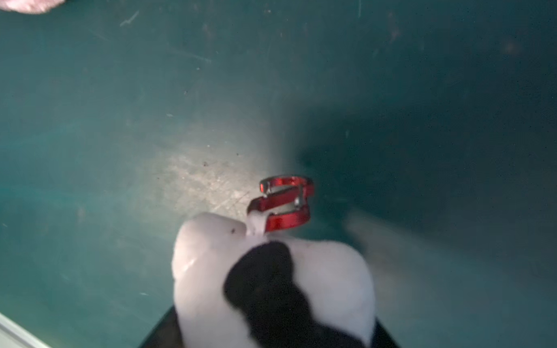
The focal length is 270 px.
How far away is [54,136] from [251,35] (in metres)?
0.150

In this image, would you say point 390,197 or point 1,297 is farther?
point 1,297

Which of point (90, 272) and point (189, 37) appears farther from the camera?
point (90, 272)

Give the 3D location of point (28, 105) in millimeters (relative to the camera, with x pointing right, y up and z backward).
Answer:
(-171, 43, -171)

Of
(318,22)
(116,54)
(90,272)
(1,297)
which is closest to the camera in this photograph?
(318,22)

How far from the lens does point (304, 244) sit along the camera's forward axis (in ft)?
0.244

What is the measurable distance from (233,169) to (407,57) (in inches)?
3.84

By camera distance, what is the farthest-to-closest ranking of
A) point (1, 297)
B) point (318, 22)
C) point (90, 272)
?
1. point (1, 297)
2. point (90, 272)
3. point (318, 22)

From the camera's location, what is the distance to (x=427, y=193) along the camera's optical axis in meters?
0.133

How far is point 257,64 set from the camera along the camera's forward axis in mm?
136

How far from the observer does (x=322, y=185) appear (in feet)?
0.467

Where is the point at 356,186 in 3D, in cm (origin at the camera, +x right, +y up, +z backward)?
(3.8, -0.6, -13.9)

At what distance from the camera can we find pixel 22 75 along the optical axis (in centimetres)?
16.7

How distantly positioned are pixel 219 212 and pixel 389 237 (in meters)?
0.092

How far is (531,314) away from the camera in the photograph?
0.136 m

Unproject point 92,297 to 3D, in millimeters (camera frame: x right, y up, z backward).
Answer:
(-141, -86, -198)

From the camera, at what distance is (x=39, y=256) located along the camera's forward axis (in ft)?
0.661

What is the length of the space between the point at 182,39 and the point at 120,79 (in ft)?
0.152

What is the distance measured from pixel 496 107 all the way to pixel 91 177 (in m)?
0.224

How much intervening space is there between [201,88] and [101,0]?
77mm

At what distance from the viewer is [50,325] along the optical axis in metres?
0.216

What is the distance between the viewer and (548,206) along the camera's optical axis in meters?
0.125
